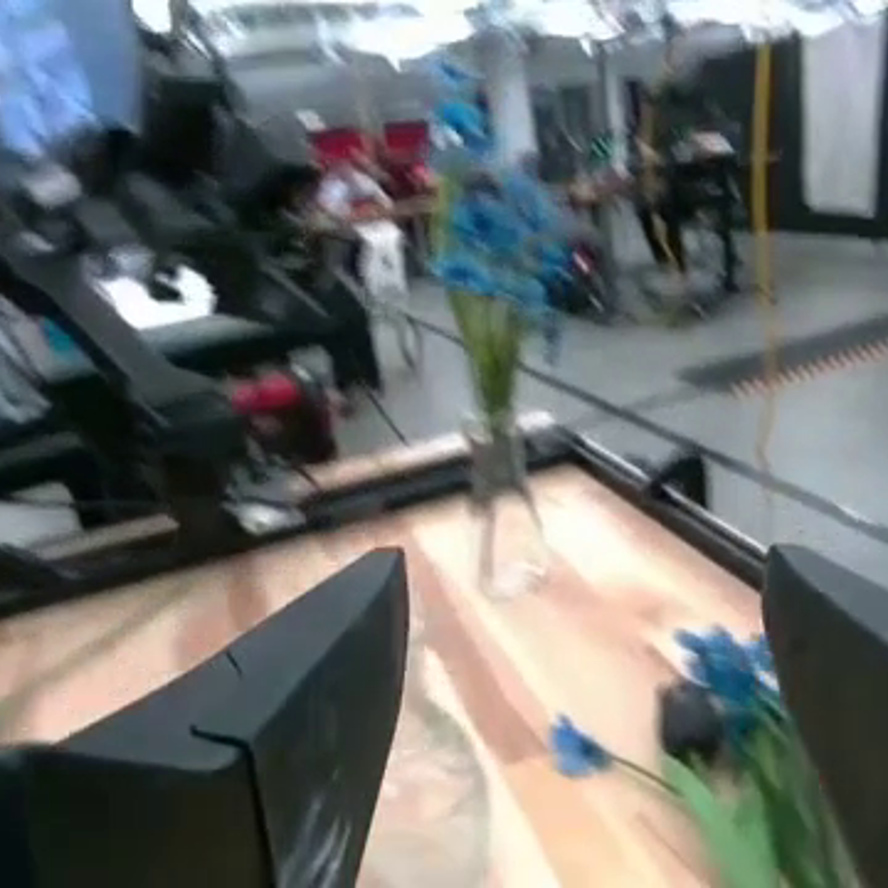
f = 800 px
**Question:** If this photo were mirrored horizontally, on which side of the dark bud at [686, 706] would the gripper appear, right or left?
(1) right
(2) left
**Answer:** 1

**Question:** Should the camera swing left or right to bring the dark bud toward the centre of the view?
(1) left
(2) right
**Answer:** 2

